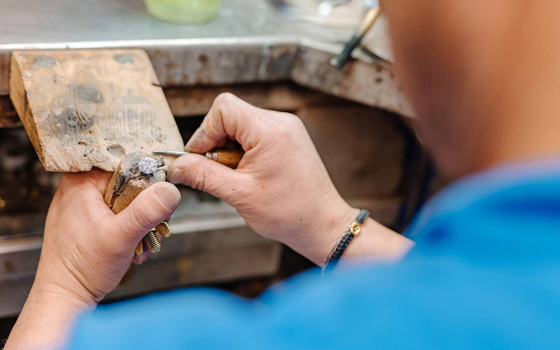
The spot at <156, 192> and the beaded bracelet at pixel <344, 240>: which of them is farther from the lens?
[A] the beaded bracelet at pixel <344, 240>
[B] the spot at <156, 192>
[A]
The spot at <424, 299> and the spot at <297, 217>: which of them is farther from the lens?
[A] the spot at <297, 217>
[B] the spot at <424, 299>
[A]
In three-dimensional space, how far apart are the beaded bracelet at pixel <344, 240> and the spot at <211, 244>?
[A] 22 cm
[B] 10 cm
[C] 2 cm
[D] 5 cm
[A]
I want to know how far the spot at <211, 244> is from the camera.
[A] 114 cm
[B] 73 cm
[B]
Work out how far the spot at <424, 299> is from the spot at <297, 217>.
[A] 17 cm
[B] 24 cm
[B]
